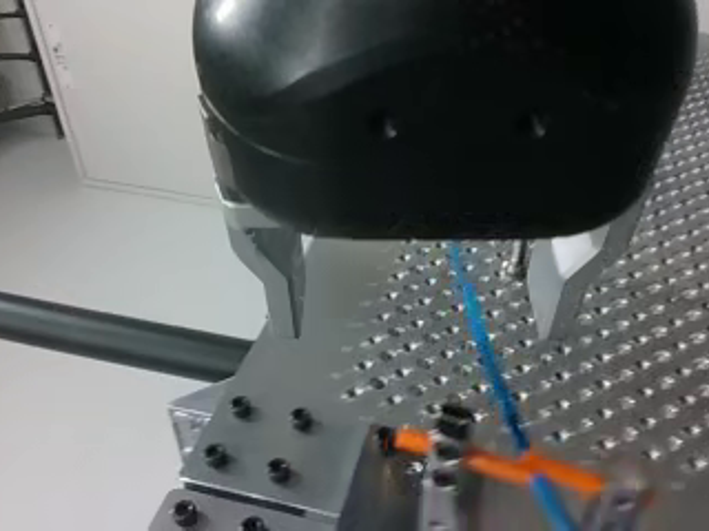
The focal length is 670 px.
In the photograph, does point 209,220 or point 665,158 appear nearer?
point 665,158

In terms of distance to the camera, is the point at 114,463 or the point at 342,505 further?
the point at 114,463

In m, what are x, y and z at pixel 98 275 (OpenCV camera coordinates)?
(-0.572, 0.023, 1.521)

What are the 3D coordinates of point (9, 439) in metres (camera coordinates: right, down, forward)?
(-0.607, 0.307, 1.195)

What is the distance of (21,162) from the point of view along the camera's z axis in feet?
6.292

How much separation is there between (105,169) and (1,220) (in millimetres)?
276

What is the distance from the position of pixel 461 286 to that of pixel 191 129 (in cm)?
134.8

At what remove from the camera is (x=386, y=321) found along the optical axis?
1.239 ft

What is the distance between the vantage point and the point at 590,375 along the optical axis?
1.133ft

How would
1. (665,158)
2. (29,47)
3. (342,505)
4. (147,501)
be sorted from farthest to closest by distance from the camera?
(29,47) > (147,501) > (665,158) > (342,505)

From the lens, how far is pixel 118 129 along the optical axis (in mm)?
1675

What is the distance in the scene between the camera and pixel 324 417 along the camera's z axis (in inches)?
12.64

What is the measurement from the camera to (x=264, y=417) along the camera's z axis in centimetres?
32.1

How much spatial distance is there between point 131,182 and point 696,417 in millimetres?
1652

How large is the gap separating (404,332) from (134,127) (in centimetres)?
145.5

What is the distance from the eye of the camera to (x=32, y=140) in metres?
2.022

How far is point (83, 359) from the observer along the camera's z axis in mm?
1340

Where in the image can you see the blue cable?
[486,341]
